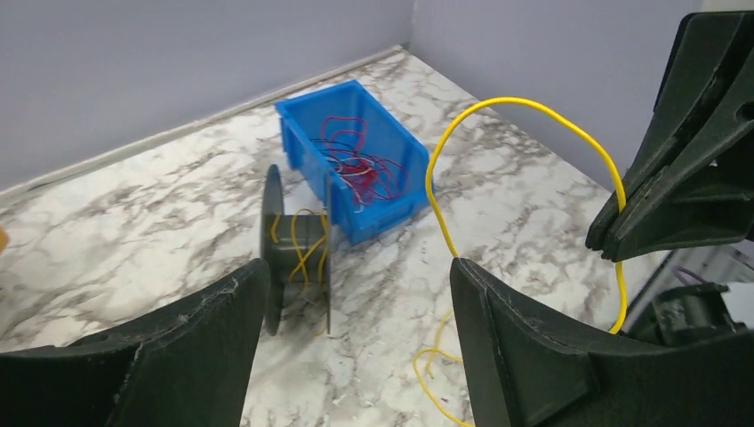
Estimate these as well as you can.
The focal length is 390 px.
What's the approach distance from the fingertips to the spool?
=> 158 mm.
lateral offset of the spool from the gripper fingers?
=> 101 mm to the left.
